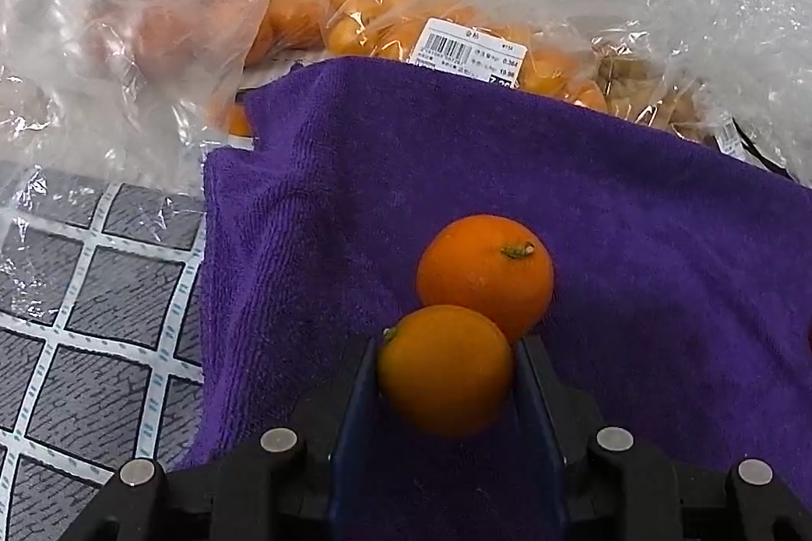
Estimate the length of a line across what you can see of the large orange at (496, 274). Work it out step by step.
Real span ≈ 4.0 cm
Edges: (429, 246), (551, 297)
Span in the image = √((551 - 429)² + (297 - 246)²) = 132 px
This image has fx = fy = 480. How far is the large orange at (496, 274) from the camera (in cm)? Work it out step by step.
Depth = focal length × real span / span in the image = 480 × 4.0 / 132 = 14.5 cm
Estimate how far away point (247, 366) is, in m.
0.10
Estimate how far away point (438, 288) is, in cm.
13.8
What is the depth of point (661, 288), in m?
0.20
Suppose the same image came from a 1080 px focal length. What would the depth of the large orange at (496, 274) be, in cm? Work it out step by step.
Depth = focal length × real span / span in the image = 1080 × 4.0 / 132 = 32.7 cm
